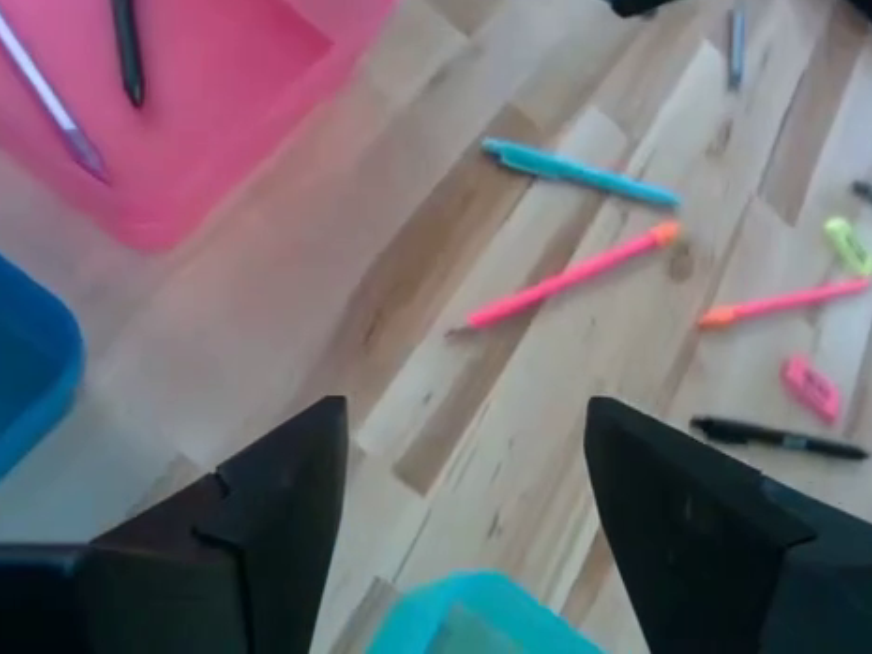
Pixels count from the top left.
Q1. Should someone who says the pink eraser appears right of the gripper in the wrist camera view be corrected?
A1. No.

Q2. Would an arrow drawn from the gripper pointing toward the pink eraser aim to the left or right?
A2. Right.

